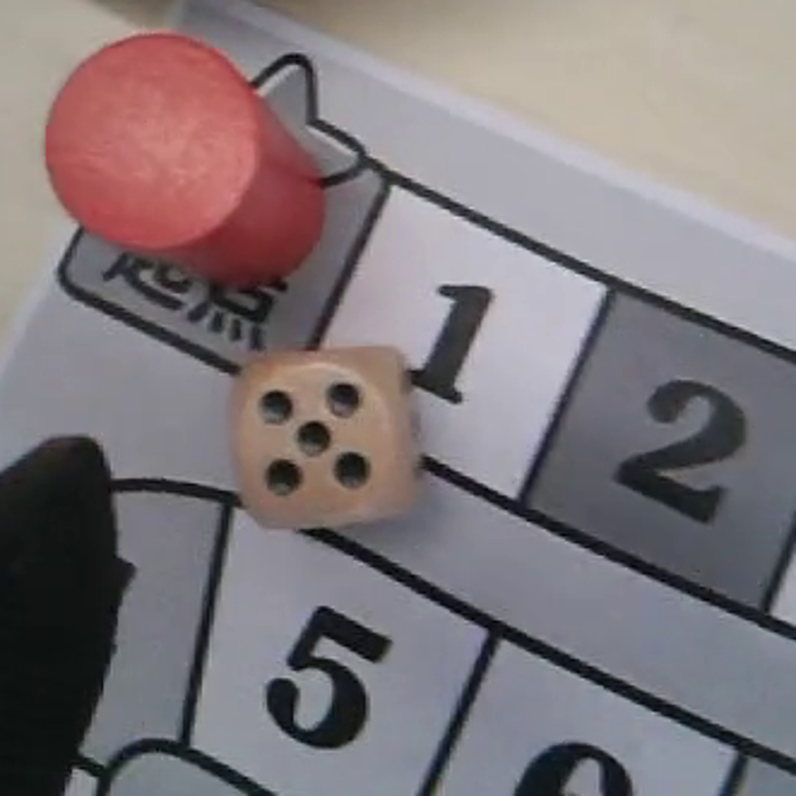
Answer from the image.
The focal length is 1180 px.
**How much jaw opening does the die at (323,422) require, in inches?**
~1 inch.

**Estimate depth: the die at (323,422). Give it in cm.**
~19 centimeters.

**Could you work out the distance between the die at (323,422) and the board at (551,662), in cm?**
~6 centimeters.

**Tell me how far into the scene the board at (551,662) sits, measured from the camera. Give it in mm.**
~214 millimeters.

